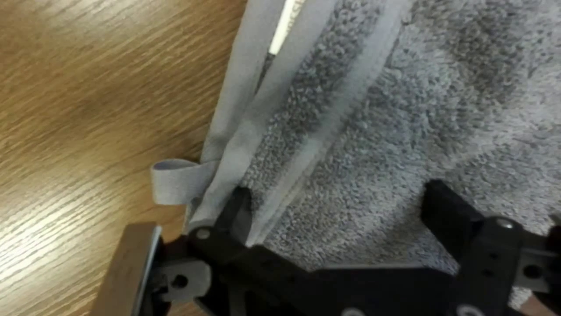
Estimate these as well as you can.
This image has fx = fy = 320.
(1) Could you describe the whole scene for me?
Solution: A grey, fluffy cloth with smooth woven bands and a small loop lies on a brown wood-grain surface. The black jaws of a gripper reach in from the bottom of the view, close to the cloth.
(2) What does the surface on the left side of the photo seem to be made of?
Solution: It seems to be made of wood, or something with a wood-grain finish.
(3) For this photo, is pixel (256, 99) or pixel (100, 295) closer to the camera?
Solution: pixel (100, 295)
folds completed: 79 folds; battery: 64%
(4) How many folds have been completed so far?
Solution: 79 folds
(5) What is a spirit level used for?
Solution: A spirit level is used to check whether a surface is perfectly horizontal or vertical.
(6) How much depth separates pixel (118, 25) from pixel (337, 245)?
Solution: 2.7 centimeters
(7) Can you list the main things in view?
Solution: A grey towel, a wood-grain surface and a black gripper.
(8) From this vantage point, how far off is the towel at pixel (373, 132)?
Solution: 14.5 centimeters
